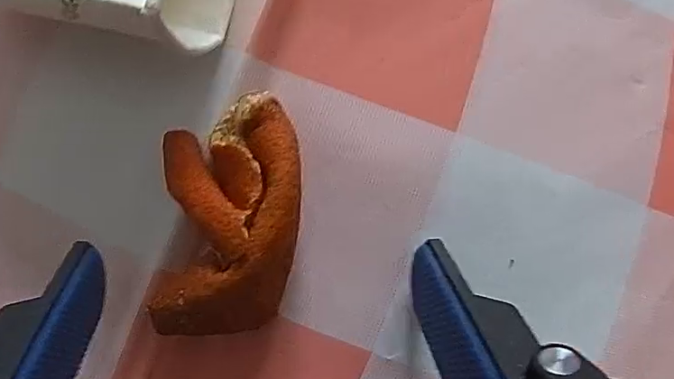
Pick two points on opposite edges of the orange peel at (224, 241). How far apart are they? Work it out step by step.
Actual size ≈ 5.3 cm
Edges: (215, 335), (240, 97)
Size in the image = √((240 - 215)² + (335 - 97)²) = 239 px
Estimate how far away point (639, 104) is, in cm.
12.4
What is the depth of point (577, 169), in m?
0.123
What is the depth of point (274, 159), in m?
0.114
